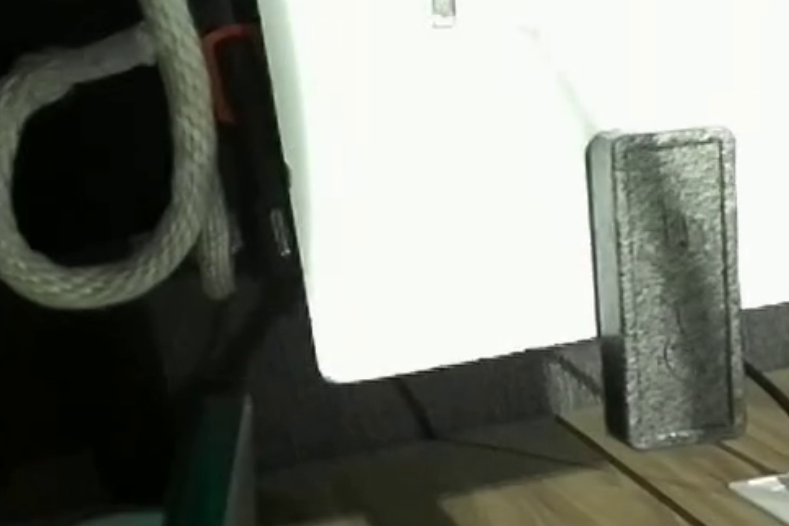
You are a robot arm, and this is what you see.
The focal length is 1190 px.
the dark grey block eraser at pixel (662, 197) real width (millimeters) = 57
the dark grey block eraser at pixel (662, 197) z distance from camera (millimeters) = 478
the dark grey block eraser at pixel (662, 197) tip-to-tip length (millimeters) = 126
